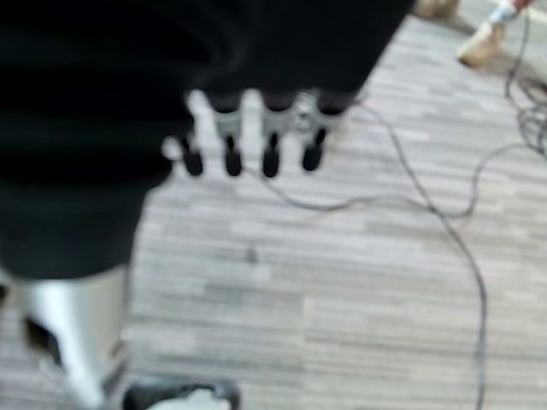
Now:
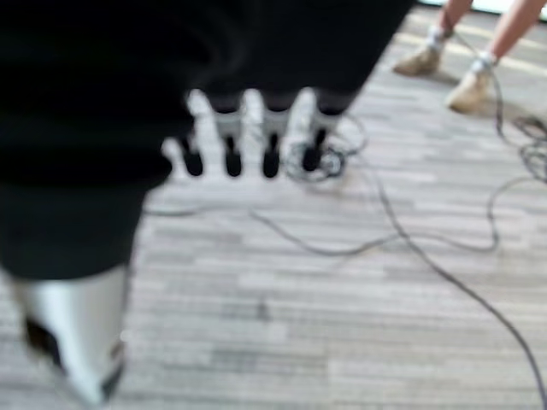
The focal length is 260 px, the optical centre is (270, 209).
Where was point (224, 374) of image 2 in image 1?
[215, 304]
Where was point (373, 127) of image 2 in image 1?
[378, 78]
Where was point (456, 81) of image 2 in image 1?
[472, 30]
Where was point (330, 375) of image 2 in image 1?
[304, 308]
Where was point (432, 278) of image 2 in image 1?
[406, 234]
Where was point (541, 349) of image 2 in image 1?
[491, 300]
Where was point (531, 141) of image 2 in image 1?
[532, 105]
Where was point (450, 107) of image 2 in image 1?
[460, 60]
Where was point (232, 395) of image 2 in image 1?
[221, 319]
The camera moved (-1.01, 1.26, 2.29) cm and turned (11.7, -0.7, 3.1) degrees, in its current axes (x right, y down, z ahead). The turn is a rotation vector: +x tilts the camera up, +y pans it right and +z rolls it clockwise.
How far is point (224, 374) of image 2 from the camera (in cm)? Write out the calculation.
Same point in image 1: (215, 304)
Lens distortion: small
Corrected for the turn = (215, 304) rotated by (-11.7, 0.7, -3.1) degrees = (220, 373)
Disparity in x = 220 - 224 = -4 px, too small to triangulate
Depth by eye ≈ 33.8 cm
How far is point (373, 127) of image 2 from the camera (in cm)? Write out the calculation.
Same point in image 1: (378, 78)
Lens distortion: small
Corrected for the turn = (378, 78) rotated by (-11.7, 0.7, -3.1) degrees = (368, 134)
Disparity in y = 134 - 127 = 7 px, too small to triangulate
Depth by eye ≈ 74.1 cm
